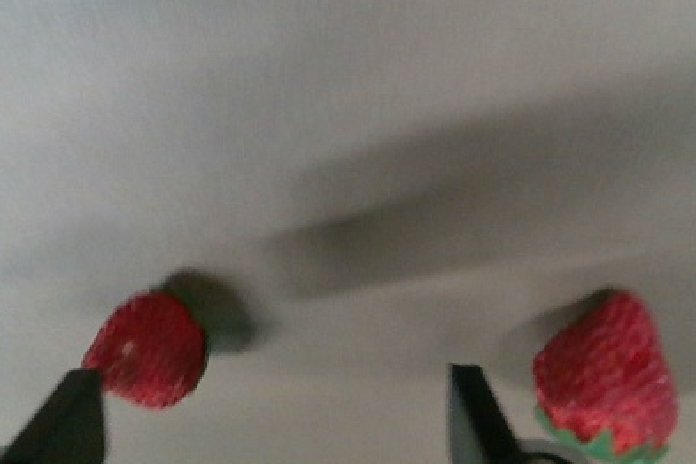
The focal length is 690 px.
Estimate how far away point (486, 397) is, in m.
0.134
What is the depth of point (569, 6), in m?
0.142
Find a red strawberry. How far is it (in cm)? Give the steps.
Position in the image: (606, 392)
Endpoints: (539, 407), (666, 368)
Apparent span = sqrt((666 - 539)^2 + (407 - 368)^2) = 133 px
Actual span: about 3.1 cm
Distance = focal length * actual span / apparent span = 690 * 3.1 / 133 = 16.1 cm
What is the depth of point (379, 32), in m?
0.155
